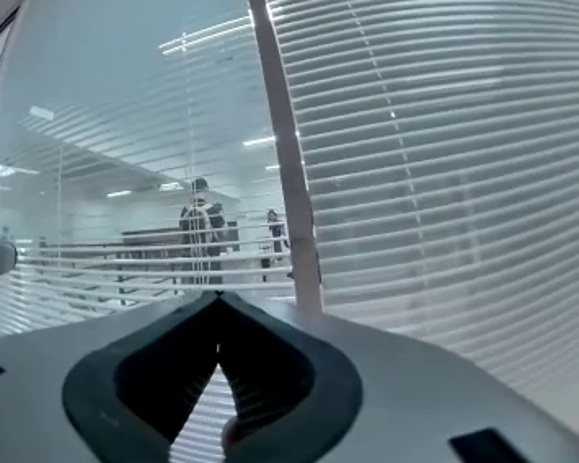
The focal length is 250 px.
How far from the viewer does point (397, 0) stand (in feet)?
0.948

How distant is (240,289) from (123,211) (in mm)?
237

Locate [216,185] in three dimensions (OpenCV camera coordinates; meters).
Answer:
(-0.103, -0.064, 0.336)

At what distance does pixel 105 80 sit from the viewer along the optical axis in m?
0.338

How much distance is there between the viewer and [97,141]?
1.148ft

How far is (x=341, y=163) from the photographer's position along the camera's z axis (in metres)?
0.312

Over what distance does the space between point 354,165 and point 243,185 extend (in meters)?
0.148

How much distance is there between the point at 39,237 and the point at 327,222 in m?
0.586

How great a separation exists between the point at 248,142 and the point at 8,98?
81.3cm

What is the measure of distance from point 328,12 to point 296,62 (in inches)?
4.44

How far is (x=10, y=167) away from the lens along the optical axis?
0.369 metres

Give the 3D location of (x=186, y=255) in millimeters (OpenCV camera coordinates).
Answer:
(-147, 40, 345)

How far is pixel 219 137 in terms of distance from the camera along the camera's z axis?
33.2 cm

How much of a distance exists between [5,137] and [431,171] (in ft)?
3.238

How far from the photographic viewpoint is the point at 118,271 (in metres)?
0.362

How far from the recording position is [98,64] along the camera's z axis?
33.5 centimetres

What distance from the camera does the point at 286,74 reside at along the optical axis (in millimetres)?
307

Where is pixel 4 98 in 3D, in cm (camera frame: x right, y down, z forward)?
(-87.6, -36.9, 35.5)
